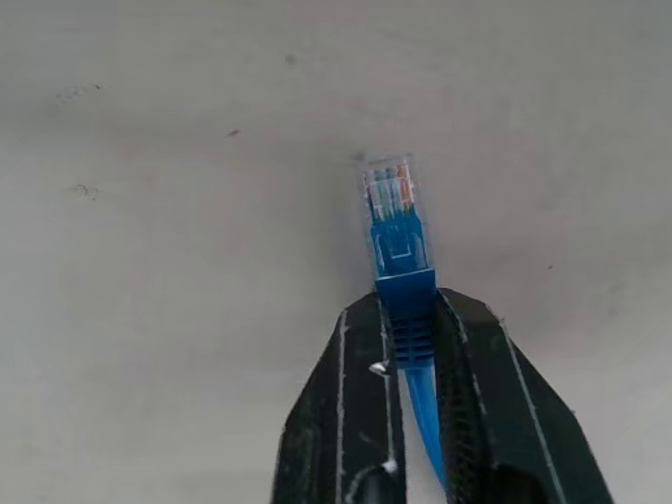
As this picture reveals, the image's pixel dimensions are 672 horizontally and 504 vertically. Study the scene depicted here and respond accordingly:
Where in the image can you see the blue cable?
[403,287]

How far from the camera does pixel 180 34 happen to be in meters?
0.088

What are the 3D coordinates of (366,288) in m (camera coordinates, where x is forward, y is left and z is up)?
(0.103, -0.006, -0.007)

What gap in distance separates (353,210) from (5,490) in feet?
0.311

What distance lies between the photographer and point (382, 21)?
92mm

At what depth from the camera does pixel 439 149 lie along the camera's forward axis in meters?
0.097

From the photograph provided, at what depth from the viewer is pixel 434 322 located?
88mm

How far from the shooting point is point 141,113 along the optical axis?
0.091m

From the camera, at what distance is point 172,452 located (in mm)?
109

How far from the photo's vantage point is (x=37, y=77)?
9.0 centimetres

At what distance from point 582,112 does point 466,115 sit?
0.024 meters

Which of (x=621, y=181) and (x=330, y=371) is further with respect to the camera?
(x=621, y=181)

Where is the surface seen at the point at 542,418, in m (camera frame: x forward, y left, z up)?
(0.063, -0.026, -0.021)

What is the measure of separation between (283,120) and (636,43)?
2.78 inches

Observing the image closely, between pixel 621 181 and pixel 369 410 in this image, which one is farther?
pixel 621 181

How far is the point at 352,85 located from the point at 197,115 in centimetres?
2.8

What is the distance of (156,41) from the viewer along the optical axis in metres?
0.088
